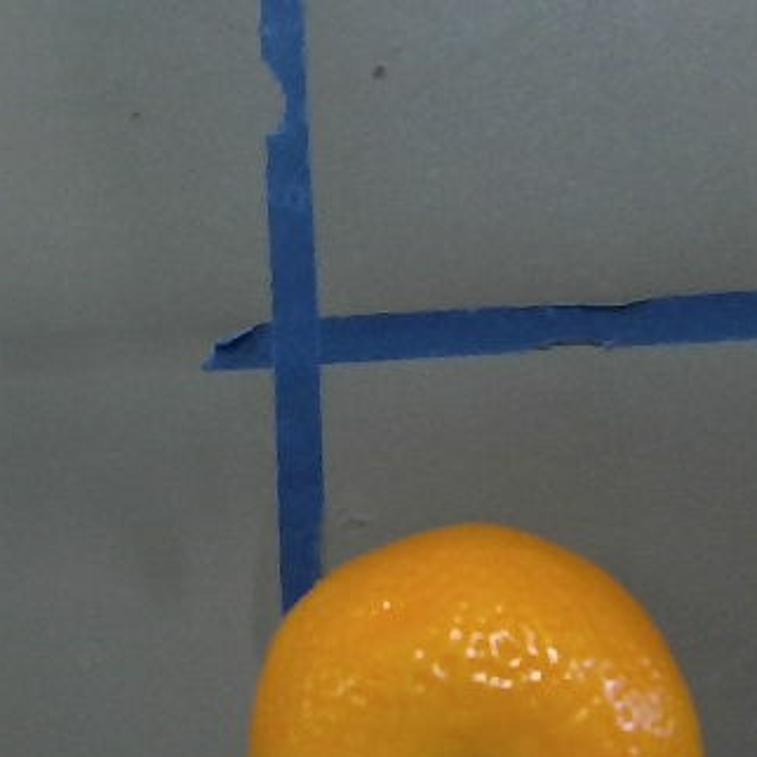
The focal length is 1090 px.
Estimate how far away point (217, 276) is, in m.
0.233
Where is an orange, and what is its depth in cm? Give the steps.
Pixel: (466, 687)
Opposite edges: (259, 685), (685, 685)
Size in the image = 685 − 259 = 426 px
Physical size ≈ 6.9 cm
Distance = focal length × physical size ÷ size in the image = 1090 × 6.9 ÷ 426 = 17.7 cm
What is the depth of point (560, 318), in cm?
22.3
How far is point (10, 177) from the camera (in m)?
0.241
